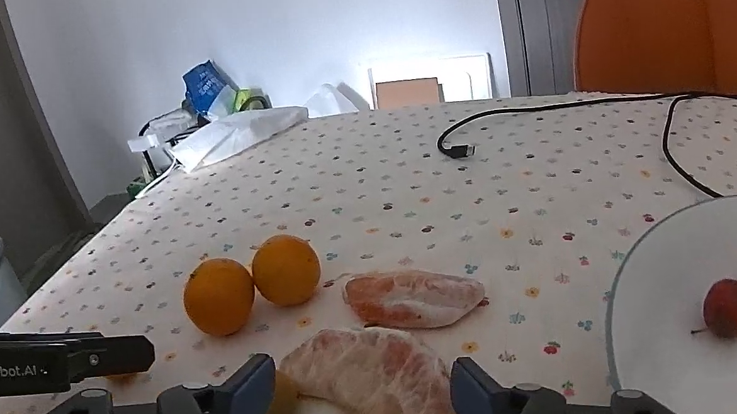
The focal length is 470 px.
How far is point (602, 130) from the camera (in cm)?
36.4
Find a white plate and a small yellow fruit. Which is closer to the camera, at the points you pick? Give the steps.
White plate: pixel (710, 380), depth ≈ 14.3 cm
Small yellow fruit: pixel (286, 266), depth ≈ 24.5 cm
Compare the depths: 14.3 < 24.5
Closer to the camera: white plate
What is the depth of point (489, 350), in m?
0.201
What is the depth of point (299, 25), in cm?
168.0
